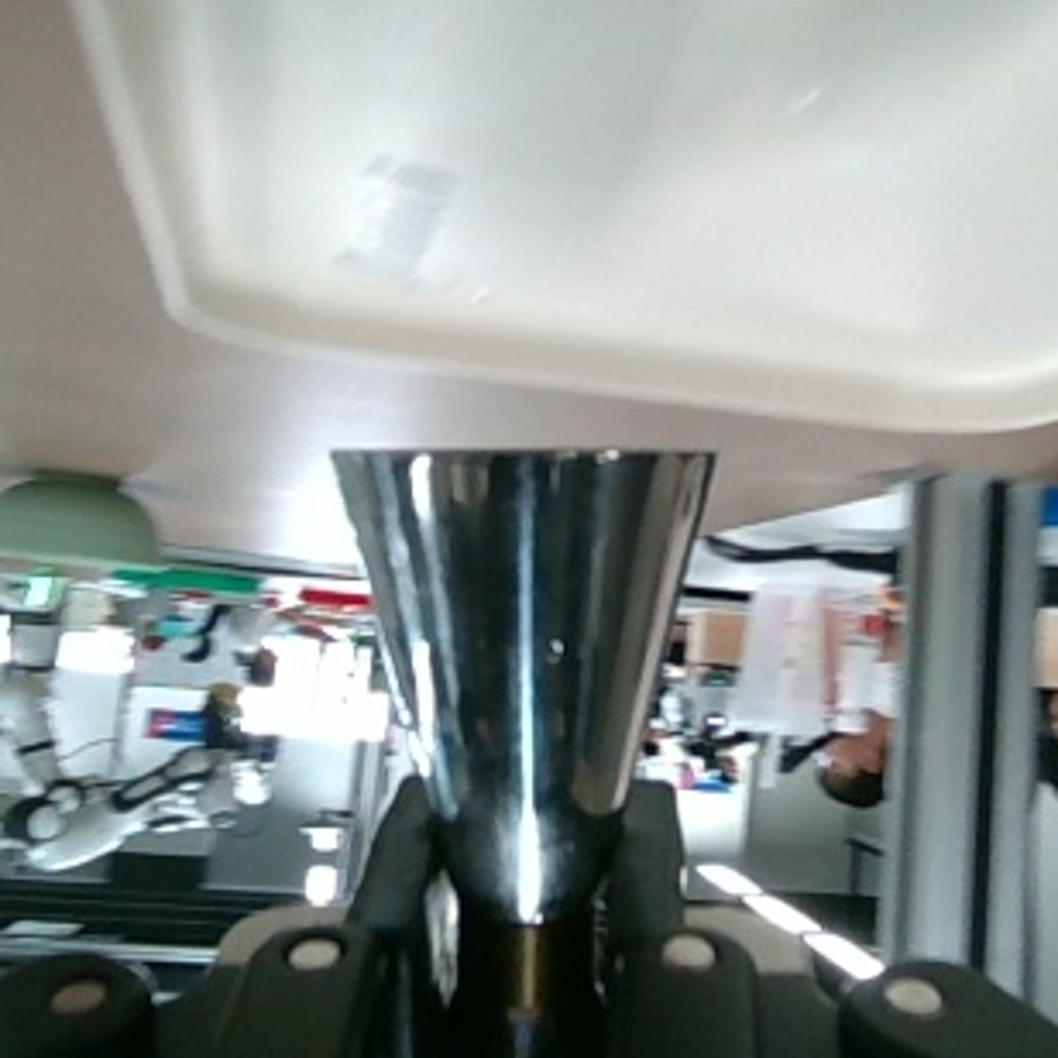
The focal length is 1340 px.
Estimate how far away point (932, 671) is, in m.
0.482
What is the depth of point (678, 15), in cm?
17.1
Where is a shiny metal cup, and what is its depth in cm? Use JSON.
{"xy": [523, 568], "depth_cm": 12.7}
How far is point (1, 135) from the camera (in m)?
0.244
